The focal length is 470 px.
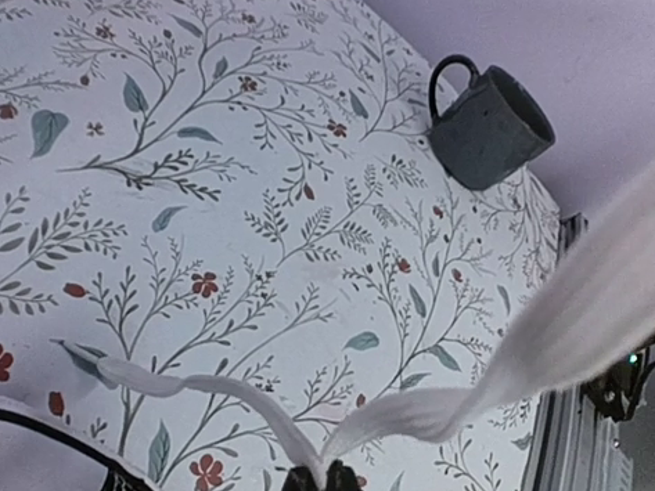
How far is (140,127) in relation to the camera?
0.792 ft

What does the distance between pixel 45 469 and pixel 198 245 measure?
0.450 feet

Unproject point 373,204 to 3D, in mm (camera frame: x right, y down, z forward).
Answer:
(32, -29, 326)

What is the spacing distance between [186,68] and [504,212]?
326 millimetres

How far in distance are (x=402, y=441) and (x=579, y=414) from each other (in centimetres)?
21.9

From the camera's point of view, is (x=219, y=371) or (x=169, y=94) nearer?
(x=219, y=371)

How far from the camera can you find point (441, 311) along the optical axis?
0.310m

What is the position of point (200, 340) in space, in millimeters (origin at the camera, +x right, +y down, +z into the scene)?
(-57, 43, 203)

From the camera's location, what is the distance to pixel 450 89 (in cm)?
53.2

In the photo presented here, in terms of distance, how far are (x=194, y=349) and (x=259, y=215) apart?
3.54 inches

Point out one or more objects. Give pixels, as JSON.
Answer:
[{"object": "white lace", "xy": [252, 397]}]

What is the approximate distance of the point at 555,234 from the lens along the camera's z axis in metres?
0.507

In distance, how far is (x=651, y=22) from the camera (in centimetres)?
43.2

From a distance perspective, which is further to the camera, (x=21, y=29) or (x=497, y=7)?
(x=497, y=7)

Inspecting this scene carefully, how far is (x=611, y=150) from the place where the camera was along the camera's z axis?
542mm

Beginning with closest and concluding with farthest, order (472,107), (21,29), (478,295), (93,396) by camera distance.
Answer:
1. (93,396)
2. (21,29)
3. (478,295)
4. (472,107)

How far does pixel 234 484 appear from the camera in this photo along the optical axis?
17.7 cm

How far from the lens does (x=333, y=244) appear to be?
283 mm
